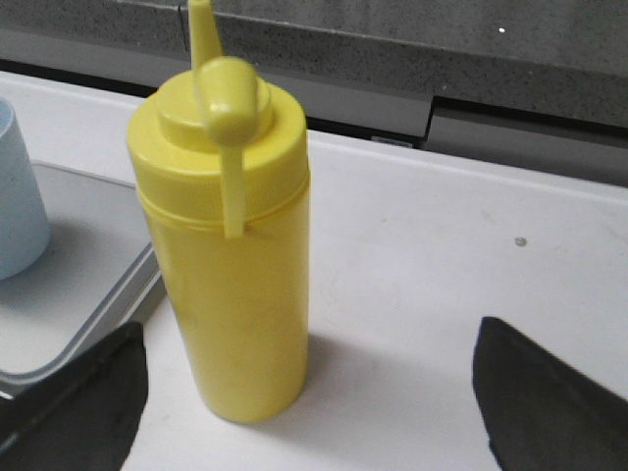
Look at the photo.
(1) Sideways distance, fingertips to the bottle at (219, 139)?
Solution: 1.8 centimeters left.
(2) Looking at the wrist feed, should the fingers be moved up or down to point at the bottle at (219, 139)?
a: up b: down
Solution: a
